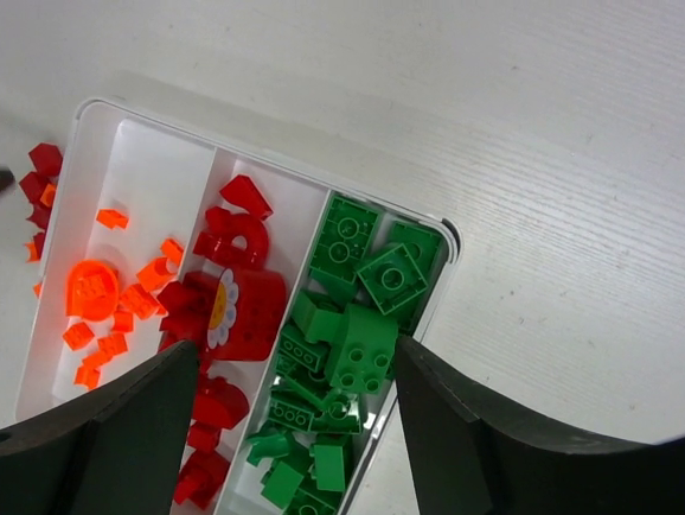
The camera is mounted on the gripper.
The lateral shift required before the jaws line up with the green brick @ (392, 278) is 0.054m right.
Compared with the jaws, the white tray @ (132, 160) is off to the left.
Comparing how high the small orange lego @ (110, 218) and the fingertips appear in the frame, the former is higher.
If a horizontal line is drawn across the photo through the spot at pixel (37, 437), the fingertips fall above it.
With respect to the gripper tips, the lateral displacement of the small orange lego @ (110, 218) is 0.143m left.
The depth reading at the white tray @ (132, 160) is 0.350m.
